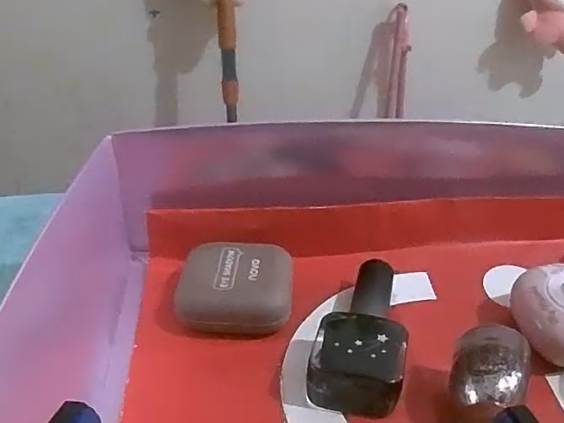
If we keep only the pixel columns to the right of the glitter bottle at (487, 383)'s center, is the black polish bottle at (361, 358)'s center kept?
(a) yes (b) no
(b) no
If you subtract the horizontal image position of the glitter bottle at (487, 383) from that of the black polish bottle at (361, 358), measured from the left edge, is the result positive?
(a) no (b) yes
(a) no
